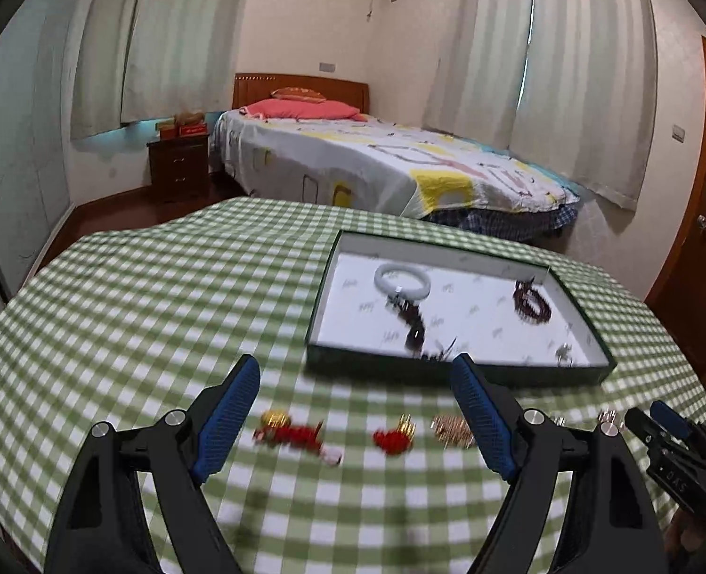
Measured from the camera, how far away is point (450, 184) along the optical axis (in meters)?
0.64

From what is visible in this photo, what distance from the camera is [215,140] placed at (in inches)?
74.28

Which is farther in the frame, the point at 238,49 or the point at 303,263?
the point at 238,49

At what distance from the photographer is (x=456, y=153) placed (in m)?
1.12

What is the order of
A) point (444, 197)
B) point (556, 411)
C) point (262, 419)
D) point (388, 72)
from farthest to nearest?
point (388, 72), point (444, 197), point (556, 411), point (262, 419)

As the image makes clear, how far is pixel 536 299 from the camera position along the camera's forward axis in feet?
1.14

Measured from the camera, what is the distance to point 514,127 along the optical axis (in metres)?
1.48

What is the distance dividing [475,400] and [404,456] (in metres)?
0.12

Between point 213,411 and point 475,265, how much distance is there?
1.267 feet

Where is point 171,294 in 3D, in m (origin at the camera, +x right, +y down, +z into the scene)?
(-0.204, 0.009, 0.281)

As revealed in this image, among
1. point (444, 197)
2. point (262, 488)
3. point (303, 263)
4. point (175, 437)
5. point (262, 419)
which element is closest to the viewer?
point (175, 437)

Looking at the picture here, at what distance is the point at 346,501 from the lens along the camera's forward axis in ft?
0.48

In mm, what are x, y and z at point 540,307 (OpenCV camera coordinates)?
(251, 28, 331)

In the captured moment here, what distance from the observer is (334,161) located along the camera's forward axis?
765 millimetres

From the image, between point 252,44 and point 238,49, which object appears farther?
point 252,44

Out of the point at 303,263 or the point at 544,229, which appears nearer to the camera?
the point at 303,263

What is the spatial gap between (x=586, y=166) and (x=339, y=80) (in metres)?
2.25

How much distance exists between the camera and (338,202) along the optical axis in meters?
0.78

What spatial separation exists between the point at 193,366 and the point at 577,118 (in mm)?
1933

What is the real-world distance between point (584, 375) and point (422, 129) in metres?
2.35

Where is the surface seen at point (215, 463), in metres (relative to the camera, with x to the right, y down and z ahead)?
(-0.040, 0.052, 0.067)

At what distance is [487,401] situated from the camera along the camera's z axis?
8.3cm

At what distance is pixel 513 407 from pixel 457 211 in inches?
26.85
